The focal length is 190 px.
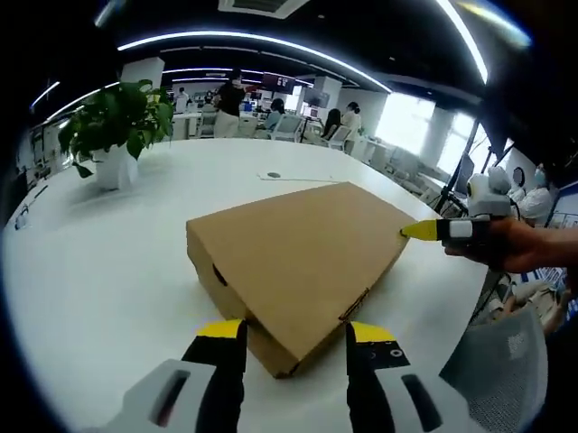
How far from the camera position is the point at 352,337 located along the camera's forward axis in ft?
0.300

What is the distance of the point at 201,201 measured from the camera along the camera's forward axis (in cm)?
35.6

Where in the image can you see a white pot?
(115,169)

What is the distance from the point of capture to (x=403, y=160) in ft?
11.998

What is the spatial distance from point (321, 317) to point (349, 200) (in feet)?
0.666

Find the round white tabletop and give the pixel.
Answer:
[108,262]

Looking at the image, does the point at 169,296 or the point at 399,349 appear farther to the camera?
the point at 169,296

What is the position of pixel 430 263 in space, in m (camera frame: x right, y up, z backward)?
(0.304, -0.067, -0.356)

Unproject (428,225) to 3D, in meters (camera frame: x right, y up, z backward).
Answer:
(0.165, 0.011, -0.198)

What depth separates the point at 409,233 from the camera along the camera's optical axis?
0.711ft

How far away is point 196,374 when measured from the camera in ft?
0.168

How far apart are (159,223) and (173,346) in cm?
22.7

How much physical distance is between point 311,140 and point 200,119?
6.127 feet

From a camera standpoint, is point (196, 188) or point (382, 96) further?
point (382, 96)

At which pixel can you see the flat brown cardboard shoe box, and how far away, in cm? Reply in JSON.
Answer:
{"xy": [297, 253], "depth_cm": 14.6}

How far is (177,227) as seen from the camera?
0.279 m

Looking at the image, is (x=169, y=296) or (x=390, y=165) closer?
(x=169, y=296)

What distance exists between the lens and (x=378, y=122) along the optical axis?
3.997 metres

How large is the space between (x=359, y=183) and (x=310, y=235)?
583mm

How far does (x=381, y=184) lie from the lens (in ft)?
2.514
